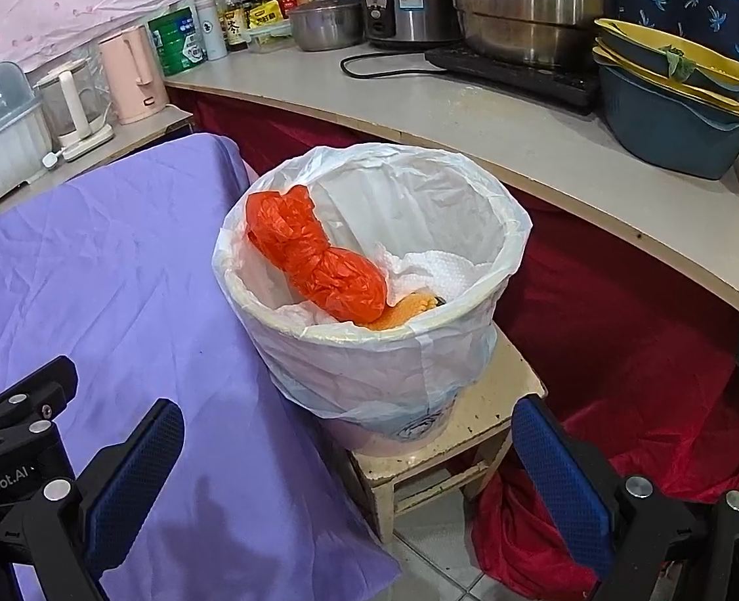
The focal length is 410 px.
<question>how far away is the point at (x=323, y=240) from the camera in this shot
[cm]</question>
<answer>around 34.4 cm</answer>
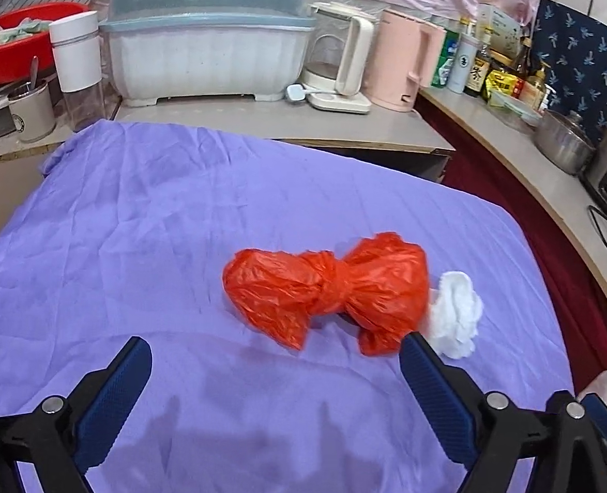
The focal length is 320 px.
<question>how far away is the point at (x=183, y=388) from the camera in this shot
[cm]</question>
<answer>around 19.1 cm</answer>
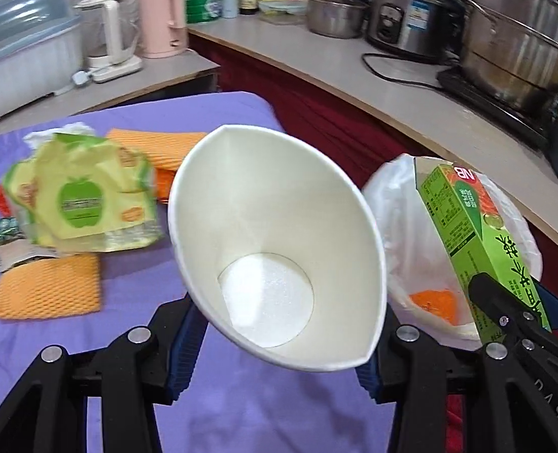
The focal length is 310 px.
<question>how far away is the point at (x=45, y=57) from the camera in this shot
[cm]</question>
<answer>around 48.9 cm</answer>
